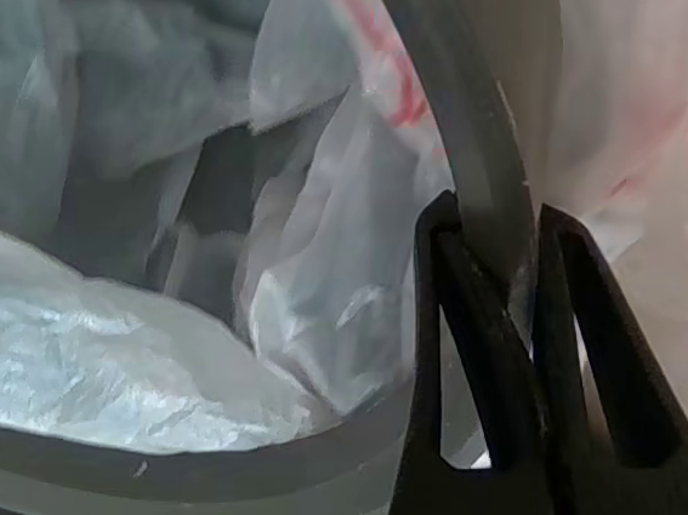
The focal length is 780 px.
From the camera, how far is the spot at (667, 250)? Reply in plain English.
0.479 m from the camera.

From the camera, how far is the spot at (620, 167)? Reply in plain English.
0.439 m from the camera.

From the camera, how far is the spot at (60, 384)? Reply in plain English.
0.193 m from the camera.

